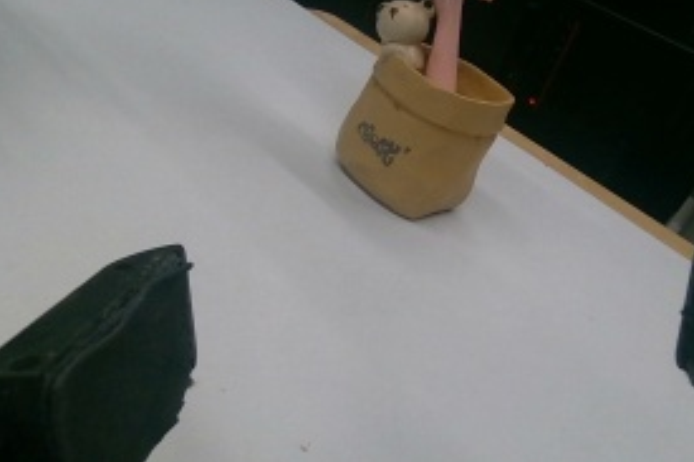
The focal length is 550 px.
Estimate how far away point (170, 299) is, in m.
0.077
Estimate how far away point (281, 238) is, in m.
0.256
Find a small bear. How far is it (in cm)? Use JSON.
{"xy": [405, 16], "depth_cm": 27.8}
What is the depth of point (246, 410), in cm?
17.6
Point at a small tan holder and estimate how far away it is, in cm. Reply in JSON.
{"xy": [420, 130], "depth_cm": 28.3}
